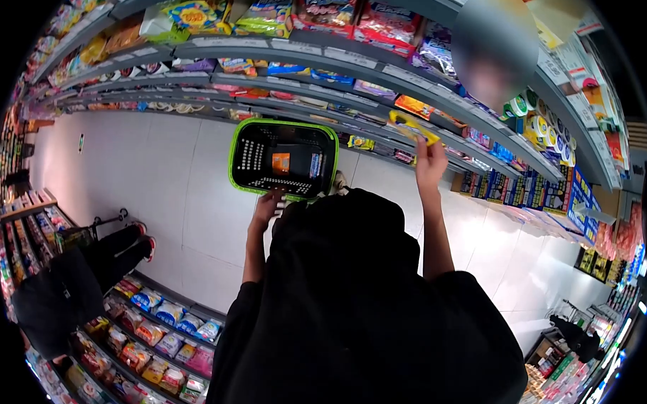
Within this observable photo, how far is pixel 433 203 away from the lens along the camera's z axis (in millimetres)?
436

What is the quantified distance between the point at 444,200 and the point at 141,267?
2.84 m

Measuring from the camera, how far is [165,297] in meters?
1.51

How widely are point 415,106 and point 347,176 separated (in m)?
0.88

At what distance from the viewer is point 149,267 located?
5.069 ft

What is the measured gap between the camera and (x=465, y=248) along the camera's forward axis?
1.69 m

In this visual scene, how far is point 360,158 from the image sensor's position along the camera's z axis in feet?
4.72

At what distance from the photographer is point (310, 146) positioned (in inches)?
53.53

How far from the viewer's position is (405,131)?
0.48 meters

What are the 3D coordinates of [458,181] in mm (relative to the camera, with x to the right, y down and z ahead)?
(921, -151, 1284)

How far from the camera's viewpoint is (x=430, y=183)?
44.2 cm

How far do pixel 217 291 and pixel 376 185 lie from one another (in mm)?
1446

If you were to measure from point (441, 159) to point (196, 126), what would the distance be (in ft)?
5.25

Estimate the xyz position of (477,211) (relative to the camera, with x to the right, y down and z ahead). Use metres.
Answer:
(1.285, 0.063, 1.499)

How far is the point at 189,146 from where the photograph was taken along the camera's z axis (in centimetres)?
137.8

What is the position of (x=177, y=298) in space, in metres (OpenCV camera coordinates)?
(-1.337, 0.861, 1.519)
